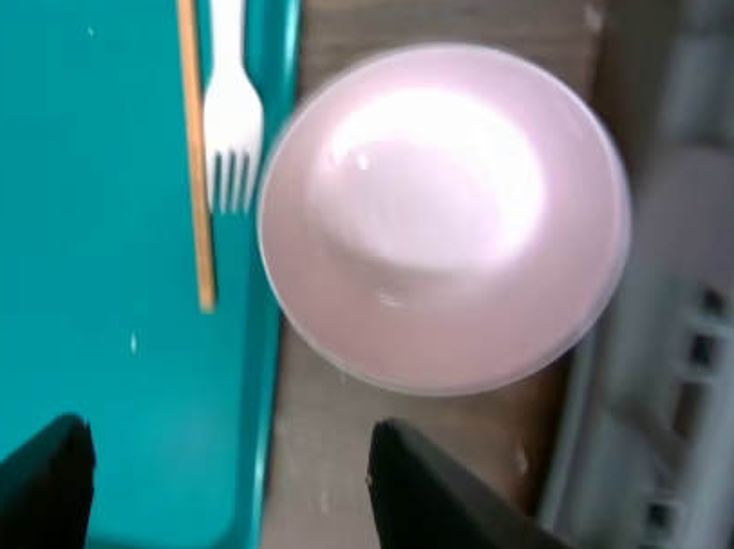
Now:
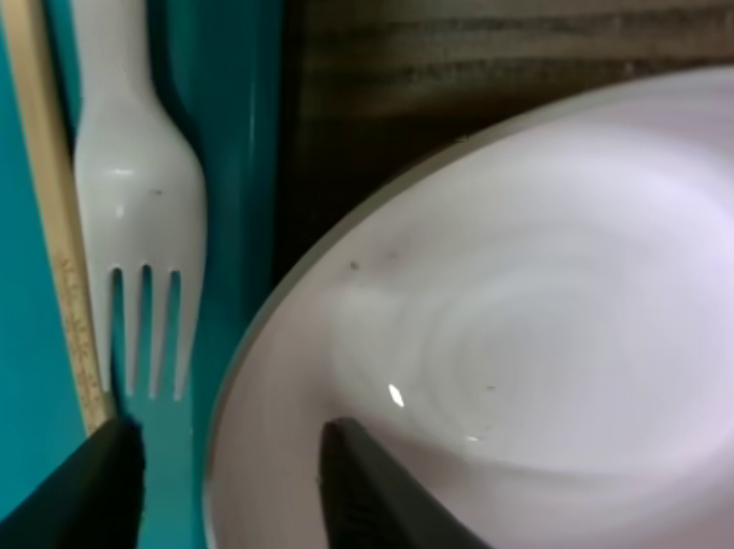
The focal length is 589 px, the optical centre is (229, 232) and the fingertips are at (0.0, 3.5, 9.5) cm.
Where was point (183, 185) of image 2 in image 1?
[253, 111]
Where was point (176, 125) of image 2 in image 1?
[251, 84]
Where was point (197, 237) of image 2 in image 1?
[258, 136]
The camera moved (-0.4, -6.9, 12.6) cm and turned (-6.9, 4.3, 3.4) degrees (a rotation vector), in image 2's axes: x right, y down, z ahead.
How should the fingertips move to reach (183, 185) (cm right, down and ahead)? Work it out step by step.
Same point in image 1: (253, 111)
Lens distortion: small
With the camera's turn undone = (253, 111) rotated by (6.9, -4.3, -3.4) degrees = (199, 35)
Shift in y = 35 - 185 = -150 px
Pixels from centre = 35 - 232 = -197 px
Depth = (focal length * move down - pixels from centre * move ahead) / shift = (589 * (-6.9) - (-197) * 12.6) / (-150) = (-4064.1 - (-2482.2)) / (-150) = -1581.9 / (-150) = 10.5 cm
Right of the camera = (x - centre x) * depth / focal length = (183 - 229) * 10.5 / 589 = -0.8 cm
Down from the camera = (y - centre y) * depth / focal length = (185 - 232) * 10.5 / 589 = -0.8 cm
From the fingertips = (right, down, depth) - fingertips = (-0.8, -0.8, 10.5) - (0.0, 3.5, 9.5) = (-0.8, -4.3, 1.0) cm
Is that point where the fingertips would close? no
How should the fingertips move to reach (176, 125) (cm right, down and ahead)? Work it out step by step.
Same point in image 1: (251, 84)
Lens distortion: small
With the camera's turn undone = (251, 84) rotated by (6.9, -4.3, -3.4) degrees = (195, 6)
Shift in y = 6 - 125 = -119 px
Pixels from centre = 6 - 232 = -226 px
Depth = (focal length * move down - pixels from centre * move ahead) / shift = (589 * (-6.9) - (-226) * 12.6) / (-119) = (-4064.1 - (-2847.6)) / (-119) = -1216.5 / (-119) = 10.2 cm
Right of the camera = (x - centre x) * depth / focal length = (176 - 229) * 10.2 / 589 = -0.9 cm
Down from the camera = (y - centre y) * depth / focal length = (125 - 232) * 10.2 / 589 = -1.9 cm
From the fingertips = (right, down, depth) - fingertips = (-0.9, -1.9, 10.2) - (0.0, 3.5, 9.5) = (-0.9, -5.4, 0.7) cm
Is that point where the fingertips would close? no
